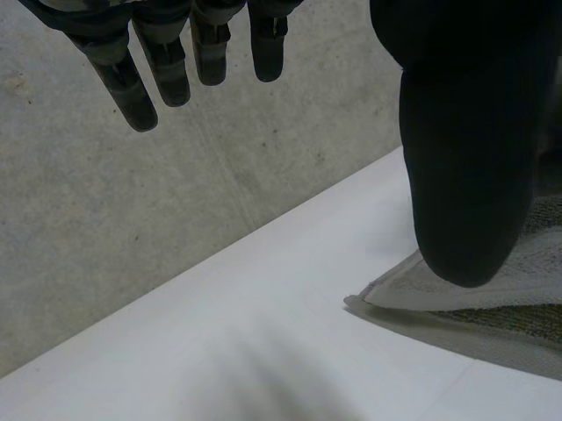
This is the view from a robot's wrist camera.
The distance between the lens and the surface at <69, 244> is 58.5 centimeters.
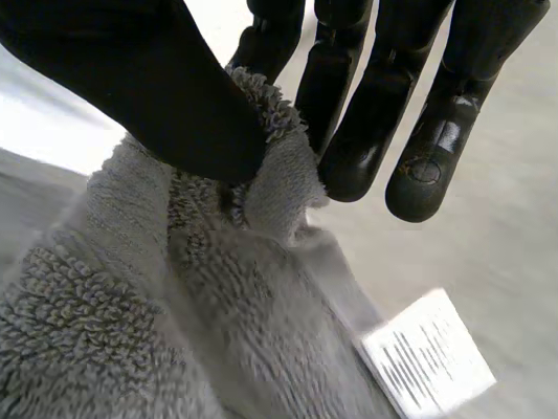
The distance between the lens and the surface at <418, 97> is 67.1 centimeters.
